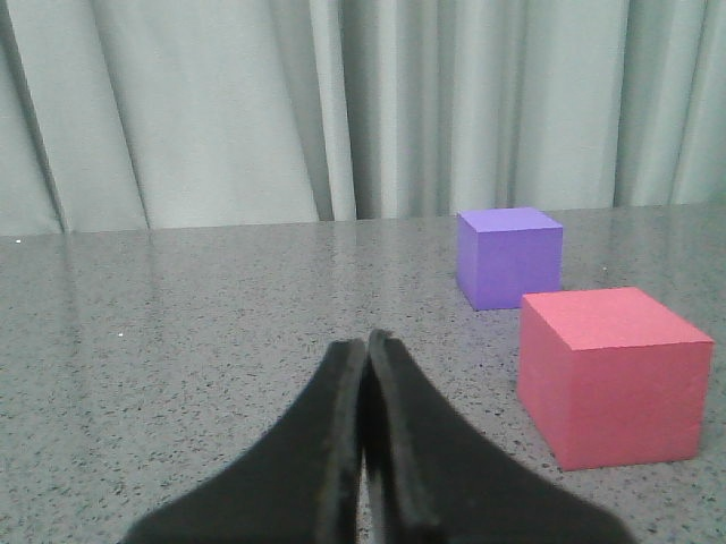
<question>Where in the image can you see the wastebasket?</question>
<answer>not in the image</answer>
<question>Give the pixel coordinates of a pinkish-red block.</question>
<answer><611, 374></answer>
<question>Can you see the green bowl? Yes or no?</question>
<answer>no</answer>
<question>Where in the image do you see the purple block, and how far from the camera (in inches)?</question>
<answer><509, 256>, 15.4 in</answer>
